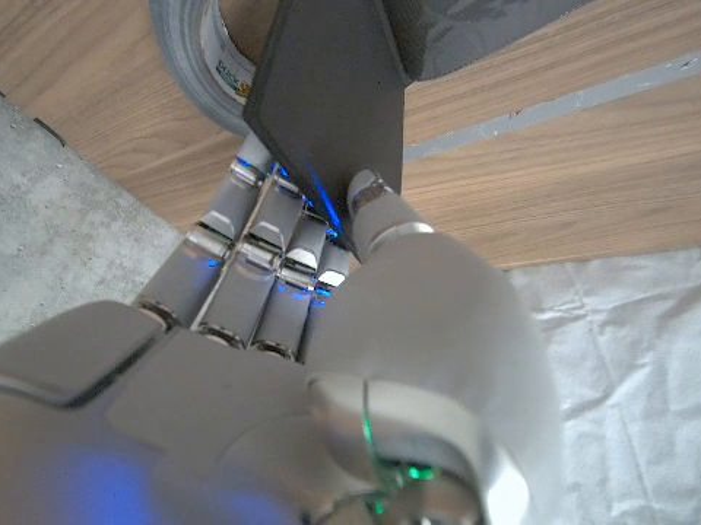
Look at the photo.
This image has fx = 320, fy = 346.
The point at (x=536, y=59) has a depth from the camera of 26 centimeters.
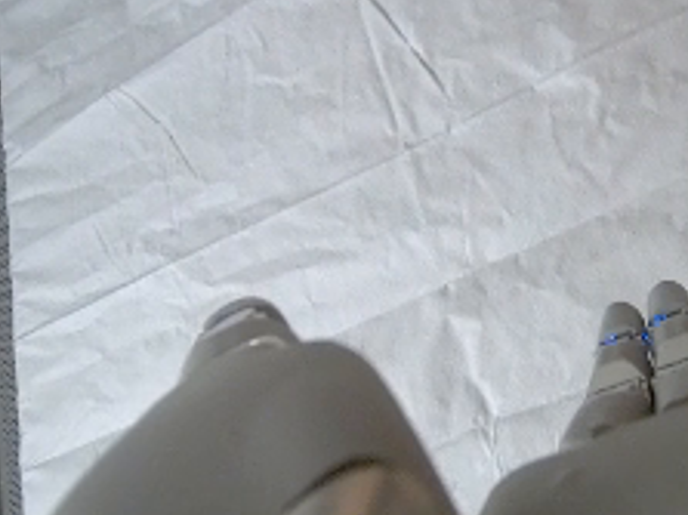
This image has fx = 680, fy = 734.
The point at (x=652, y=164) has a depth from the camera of 50 centimeters.
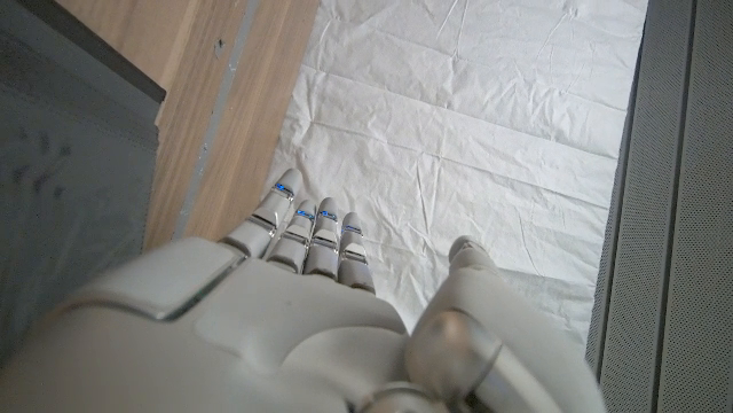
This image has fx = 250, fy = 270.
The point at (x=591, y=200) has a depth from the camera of 65 centimeters.
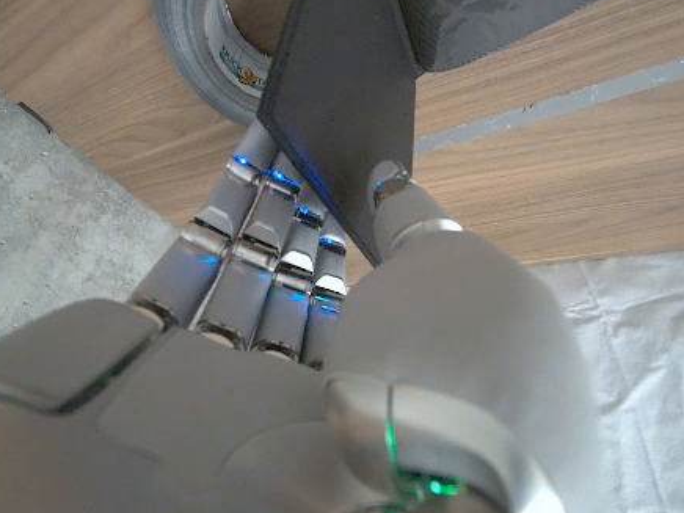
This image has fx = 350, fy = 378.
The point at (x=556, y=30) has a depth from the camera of 25 centimeters.
